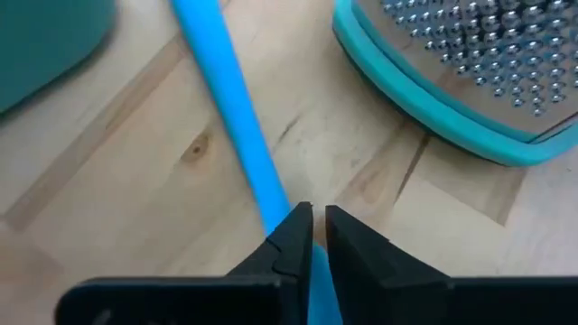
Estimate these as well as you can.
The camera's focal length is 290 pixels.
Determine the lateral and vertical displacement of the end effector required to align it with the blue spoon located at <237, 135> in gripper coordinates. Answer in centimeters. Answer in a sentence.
The in-plane displacement from the gripper axis to the blue spoon located at <237, 135> amounts to 3.4 centimeters to the left and 2.3 centimeters up.

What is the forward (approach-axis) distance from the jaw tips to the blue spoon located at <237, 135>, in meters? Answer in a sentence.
The axial distance from the jaws to the blue spoon located at <237, 135> is 0.030 meters.

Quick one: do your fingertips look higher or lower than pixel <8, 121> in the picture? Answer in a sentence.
The fingertips are lower in the picture.

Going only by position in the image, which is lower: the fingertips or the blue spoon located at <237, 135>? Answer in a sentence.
The fingertips are lower in the image.

